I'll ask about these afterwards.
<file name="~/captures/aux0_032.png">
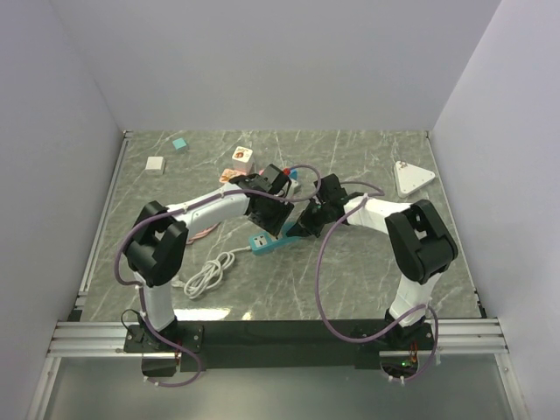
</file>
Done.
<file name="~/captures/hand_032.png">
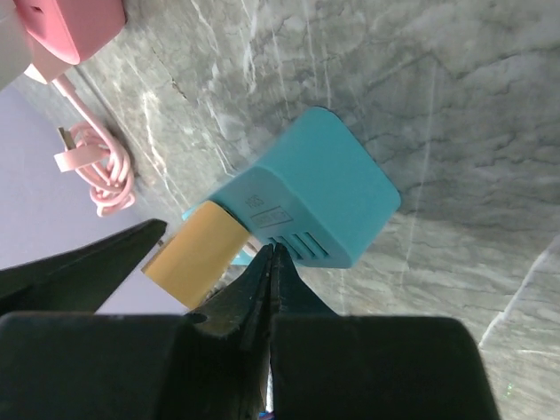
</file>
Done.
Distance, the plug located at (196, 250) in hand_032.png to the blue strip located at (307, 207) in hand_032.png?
6.3 centimetres
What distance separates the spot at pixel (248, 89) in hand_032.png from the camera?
Approximately 13.7 centimetres.
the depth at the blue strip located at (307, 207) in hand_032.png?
Roughly 10.7 centimetres.
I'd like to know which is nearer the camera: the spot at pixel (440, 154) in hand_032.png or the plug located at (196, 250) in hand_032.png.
The spot at pixel (440, 154) in hand_032.png is closer to the camera.
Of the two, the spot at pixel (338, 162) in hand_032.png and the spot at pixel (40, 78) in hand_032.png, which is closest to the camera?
Looks like the spot at pixel (338, 162) in hand_032.png.
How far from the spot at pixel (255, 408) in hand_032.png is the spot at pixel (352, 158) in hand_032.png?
The distance is about 7.7 centimetres.
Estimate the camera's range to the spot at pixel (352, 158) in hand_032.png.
The spot at pixel (352, 158) in hand_032.png sits about 11.4 centimetres away.
